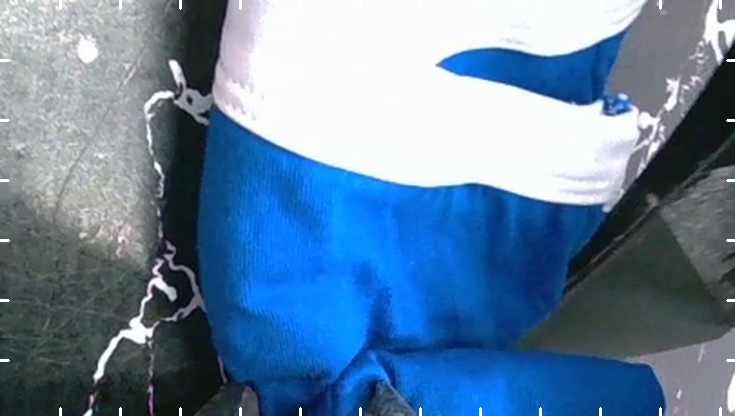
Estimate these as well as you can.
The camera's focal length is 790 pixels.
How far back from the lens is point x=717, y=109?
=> 0.170 meters.
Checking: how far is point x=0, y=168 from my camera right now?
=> 0.107 meters.
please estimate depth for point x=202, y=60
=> 0.125 meters.
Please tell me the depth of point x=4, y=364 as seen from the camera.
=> 0.112 meters.
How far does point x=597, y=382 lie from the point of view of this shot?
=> 0.157 meters.
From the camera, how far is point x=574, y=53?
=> 0.152 meters.
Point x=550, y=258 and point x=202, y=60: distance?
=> 0.079 meters.
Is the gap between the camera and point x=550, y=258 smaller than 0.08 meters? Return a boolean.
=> False
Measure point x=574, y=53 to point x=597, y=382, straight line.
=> 0.064 meters.
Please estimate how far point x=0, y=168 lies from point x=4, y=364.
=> 0.029 meters.
